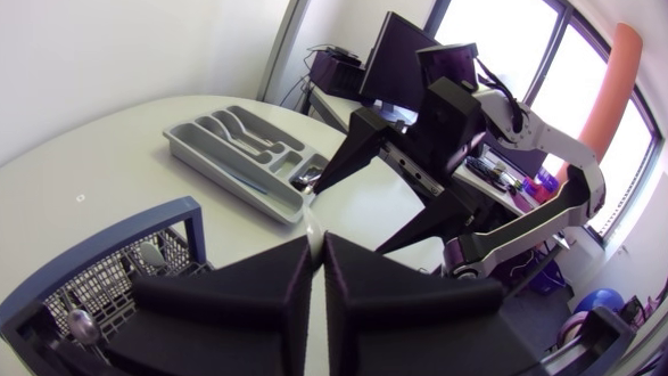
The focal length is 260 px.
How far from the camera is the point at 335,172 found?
0.22m

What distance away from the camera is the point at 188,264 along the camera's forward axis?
233 millimetres

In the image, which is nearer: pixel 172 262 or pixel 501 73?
pixel 172 262

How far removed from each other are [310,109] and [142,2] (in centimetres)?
121.6

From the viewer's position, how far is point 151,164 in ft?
1.49

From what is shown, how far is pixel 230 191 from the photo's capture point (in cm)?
49.5

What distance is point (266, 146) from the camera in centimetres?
64.9

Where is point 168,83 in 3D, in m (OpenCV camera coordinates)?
(-0.558, -0.349, 0.694)

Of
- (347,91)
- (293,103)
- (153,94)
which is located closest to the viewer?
(153,94)

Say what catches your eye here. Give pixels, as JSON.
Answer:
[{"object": "spoon", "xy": [314, 229]}]

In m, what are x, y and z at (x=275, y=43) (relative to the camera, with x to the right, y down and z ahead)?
(-0.210, -0.532, 0.832)

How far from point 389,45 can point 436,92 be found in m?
1.10

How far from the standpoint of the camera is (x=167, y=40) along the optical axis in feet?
1.91

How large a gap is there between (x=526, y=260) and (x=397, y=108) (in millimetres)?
1350

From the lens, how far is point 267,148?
2.133ft

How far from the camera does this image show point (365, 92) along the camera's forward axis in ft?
3.96

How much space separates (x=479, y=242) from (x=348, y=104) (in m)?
1.12

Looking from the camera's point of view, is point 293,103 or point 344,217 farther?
point 293,103
